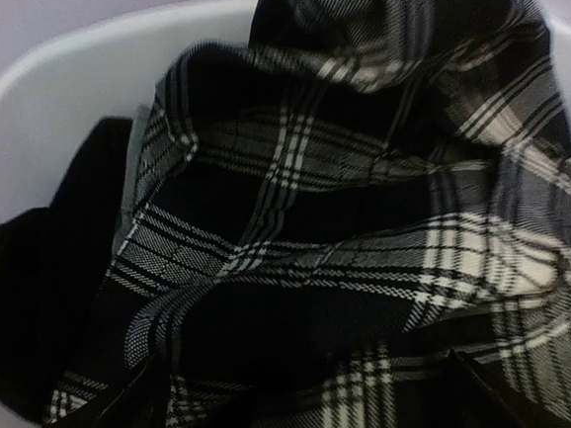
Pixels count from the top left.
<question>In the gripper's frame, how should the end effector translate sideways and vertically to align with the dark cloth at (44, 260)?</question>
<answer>Shift 4.2 inches left and 0.8 inches up.</answer>
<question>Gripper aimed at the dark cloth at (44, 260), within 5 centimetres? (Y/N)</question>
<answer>N</answer>
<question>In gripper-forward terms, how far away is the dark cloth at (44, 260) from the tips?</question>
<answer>About 1.0 inches, forward only.</answer>
